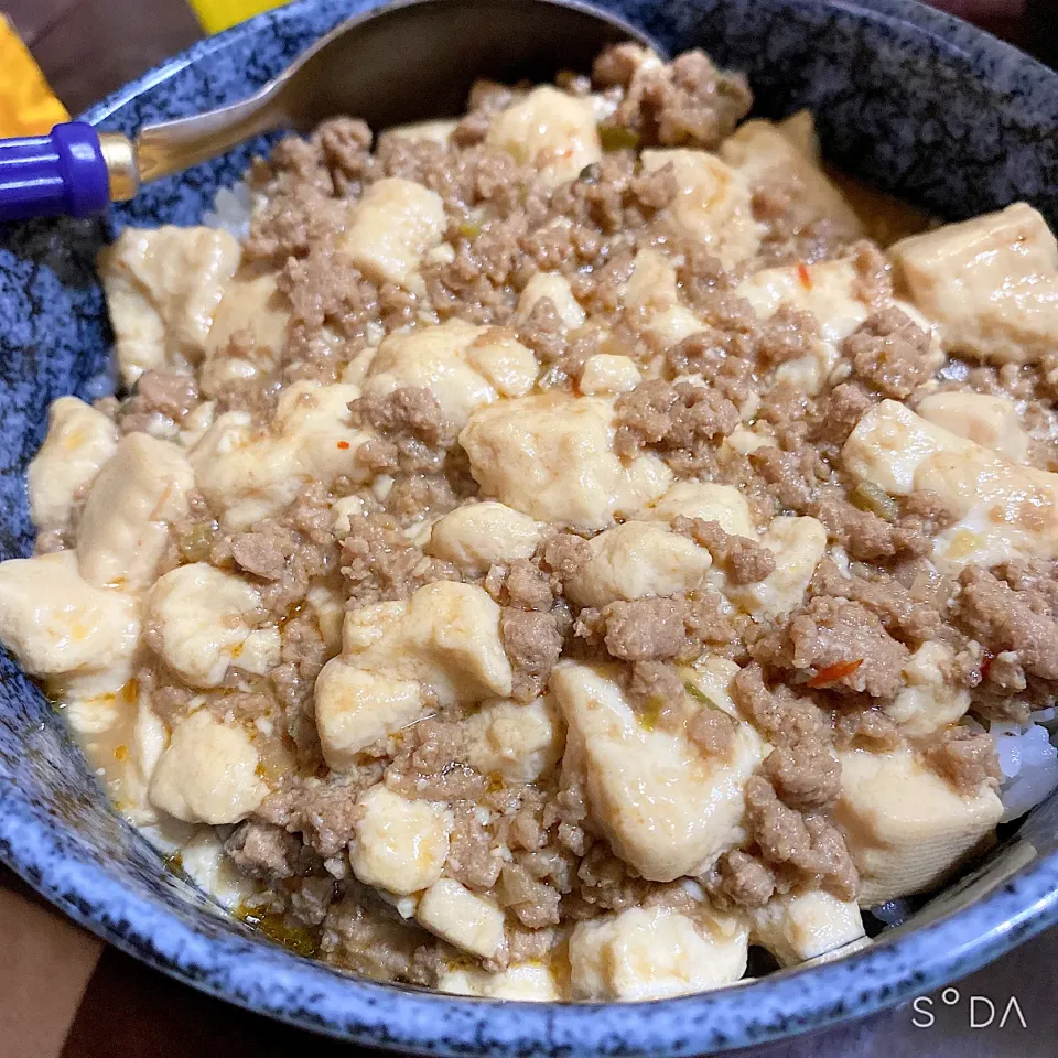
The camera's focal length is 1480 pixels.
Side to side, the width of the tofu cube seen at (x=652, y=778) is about 0.032 meters.
